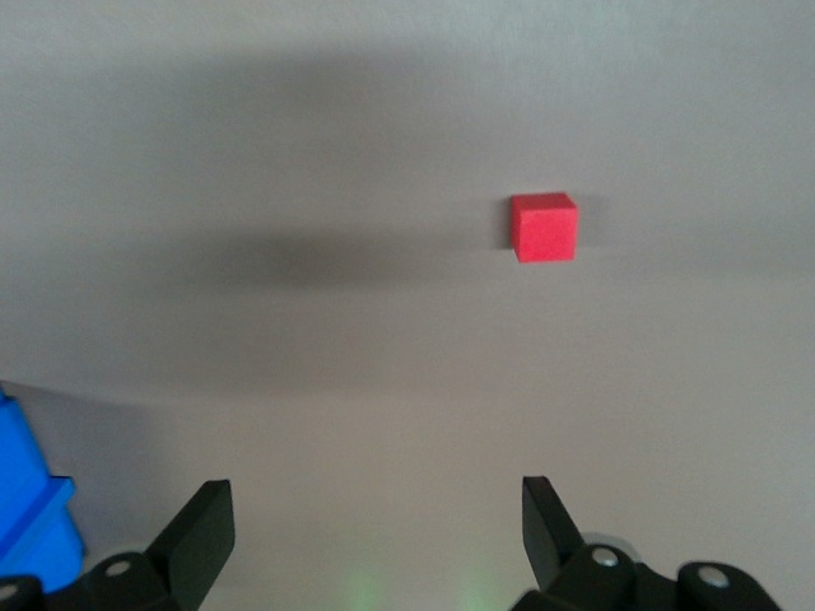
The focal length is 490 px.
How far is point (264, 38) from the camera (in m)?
0.286
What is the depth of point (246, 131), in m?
0.313
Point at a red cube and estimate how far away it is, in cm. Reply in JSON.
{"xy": [544, 217], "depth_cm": 30.1}
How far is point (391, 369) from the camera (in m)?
0.399
